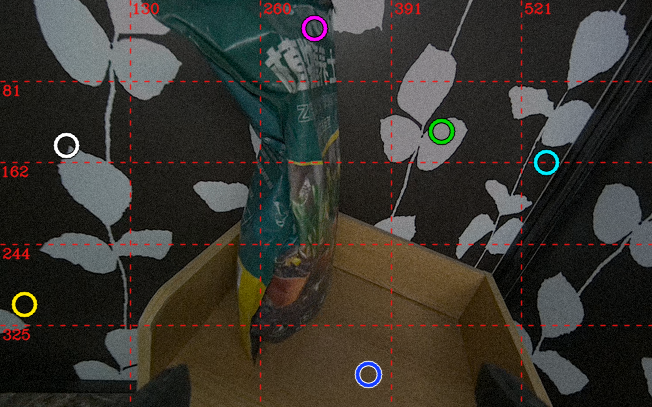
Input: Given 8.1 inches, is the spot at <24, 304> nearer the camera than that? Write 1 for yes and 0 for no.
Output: 0
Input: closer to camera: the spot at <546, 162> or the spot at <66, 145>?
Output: The spot at <66, 145>.
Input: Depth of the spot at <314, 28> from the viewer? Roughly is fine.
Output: 10 inches.
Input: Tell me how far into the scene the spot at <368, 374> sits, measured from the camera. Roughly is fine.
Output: 12 inches.
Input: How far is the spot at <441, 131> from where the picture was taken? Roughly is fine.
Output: 17 inches.
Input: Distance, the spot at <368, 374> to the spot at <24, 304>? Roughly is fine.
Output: 20 inches.
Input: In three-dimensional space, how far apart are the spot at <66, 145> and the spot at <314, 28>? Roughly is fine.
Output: 13 inches.
